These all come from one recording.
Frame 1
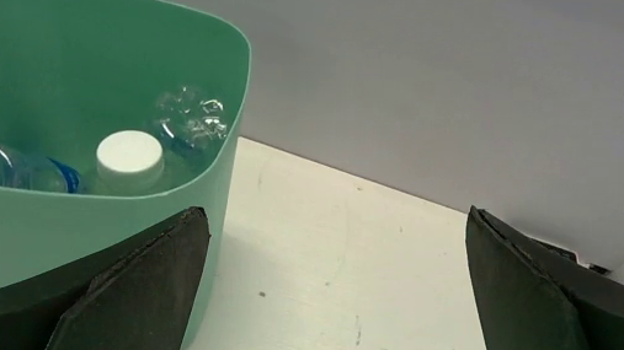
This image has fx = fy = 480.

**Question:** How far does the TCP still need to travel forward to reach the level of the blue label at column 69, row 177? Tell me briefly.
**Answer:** Around 181 mm to go.

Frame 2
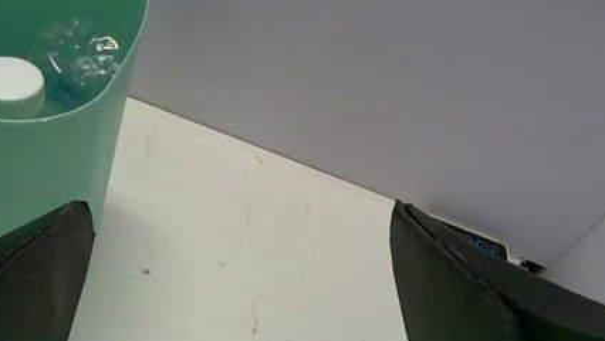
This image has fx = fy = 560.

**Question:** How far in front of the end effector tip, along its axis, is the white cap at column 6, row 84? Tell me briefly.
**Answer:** Roughly 143 mm.

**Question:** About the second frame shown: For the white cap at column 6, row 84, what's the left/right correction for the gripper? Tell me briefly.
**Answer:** Something like 138 mm to the left.

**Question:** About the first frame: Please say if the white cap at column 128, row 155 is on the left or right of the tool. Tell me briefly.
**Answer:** My answer: left.

